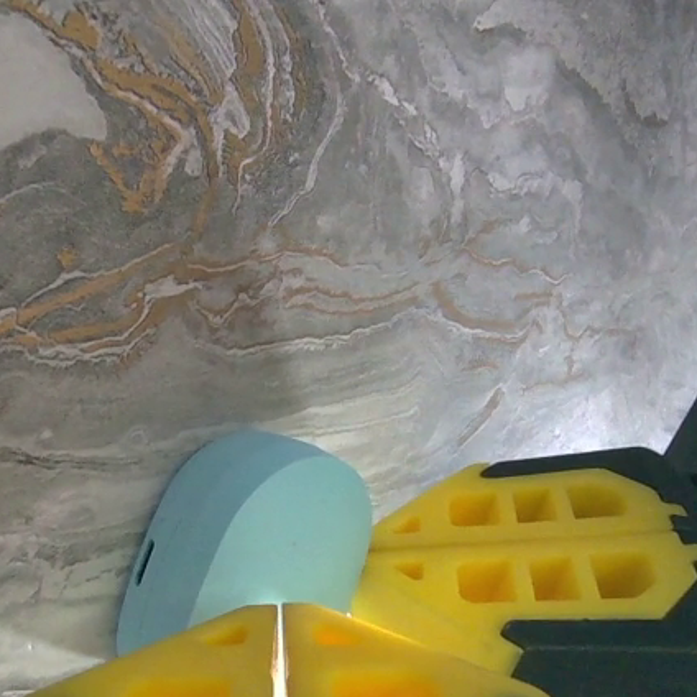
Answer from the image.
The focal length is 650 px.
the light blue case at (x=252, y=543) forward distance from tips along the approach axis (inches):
0.7
